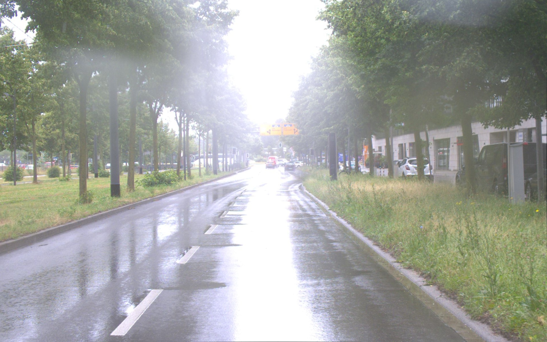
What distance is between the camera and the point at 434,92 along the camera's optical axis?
3162 cm

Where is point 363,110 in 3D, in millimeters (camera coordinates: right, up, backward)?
(4614, 2851, -49321)

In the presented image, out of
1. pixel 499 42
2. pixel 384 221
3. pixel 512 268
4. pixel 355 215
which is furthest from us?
pixel 355 215

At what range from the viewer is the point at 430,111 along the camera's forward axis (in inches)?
1276

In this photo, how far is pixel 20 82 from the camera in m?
60.4

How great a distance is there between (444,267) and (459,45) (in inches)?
400

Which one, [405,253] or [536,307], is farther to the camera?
[405,253]

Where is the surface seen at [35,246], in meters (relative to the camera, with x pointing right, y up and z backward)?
(-4.11, -1.37, -16.97)

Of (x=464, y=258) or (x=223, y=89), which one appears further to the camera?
(x=223, y=89)

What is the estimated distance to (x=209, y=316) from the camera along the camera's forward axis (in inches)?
374

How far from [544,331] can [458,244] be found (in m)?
5.52

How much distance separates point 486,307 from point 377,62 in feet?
67.3

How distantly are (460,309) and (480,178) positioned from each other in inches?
818

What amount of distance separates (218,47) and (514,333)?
31.8 metres

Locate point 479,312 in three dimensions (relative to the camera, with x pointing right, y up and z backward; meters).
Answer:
(1.90, -1.32, -8.94)

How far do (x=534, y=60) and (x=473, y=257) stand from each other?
10.6 meters

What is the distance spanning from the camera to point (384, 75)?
28.0 metres

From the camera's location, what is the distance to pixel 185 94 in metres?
51.7

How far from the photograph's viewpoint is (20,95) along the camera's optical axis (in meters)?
64.9

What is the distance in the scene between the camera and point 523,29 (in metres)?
19.5

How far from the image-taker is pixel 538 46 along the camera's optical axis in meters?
18.9

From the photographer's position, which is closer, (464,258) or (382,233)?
(464,258)

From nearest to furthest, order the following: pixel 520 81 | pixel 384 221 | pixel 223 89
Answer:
pixel 384 221 → pixel 520 81 → pixel 223 89
